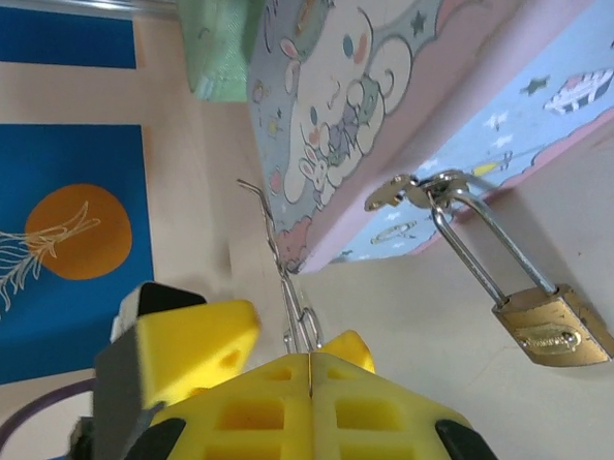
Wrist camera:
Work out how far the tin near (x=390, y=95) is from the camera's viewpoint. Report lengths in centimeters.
11.2 cm.

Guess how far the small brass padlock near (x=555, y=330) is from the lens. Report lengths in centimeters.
13.3 cm.

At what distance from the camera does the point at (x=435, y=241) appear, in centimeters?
21.0 cm.

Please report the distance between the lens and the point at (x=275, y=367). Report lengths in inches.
3.3 in.

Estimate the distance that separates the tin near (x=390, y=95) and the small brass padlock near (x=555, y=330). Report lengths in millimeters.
94 mm.

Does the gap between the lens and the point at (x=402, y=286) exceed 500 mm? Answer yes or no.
No.

